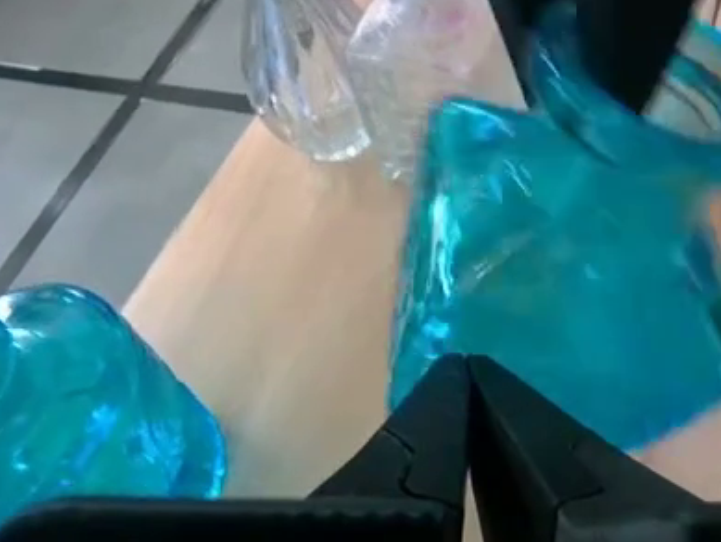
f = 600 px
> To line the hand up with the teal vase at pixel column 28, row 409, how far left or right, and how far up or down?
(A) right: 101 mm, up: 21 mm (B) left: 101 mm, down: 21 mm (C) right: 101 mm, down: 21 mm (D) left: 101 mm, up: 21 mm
B
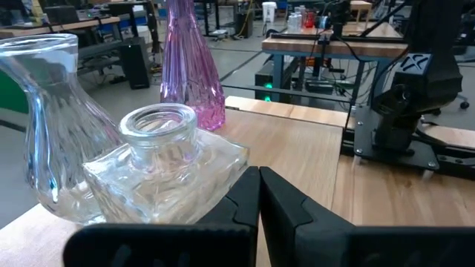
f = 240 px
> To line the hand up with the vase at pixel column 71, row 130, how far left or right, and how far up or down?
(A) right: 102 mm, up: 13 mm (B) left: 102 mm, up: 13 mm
B
